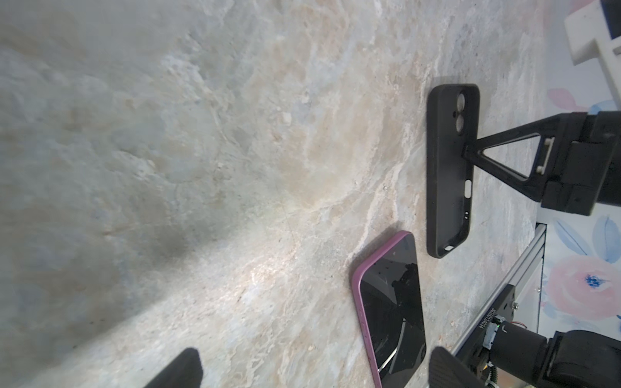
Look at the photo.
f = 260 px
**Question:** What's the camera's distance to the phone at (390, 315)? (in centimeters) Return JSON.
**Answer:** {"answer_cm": 20.7}

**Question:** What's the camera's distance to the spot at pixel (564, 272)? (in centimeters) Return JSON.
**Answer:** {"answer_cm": 53.3}

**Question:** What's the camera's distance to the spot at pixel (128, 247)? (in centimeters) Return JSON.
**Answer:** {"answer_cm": 10.6}

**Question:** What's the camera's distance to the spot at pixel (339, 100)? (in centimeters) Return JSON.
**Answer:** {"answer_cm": 16.6}

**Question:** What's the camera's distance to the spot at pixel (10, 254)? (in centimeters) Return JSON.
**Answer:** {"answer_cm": 8.7}

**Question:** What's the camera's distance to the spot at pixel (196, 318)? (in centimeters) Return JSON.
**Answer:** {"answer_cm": 12.4}

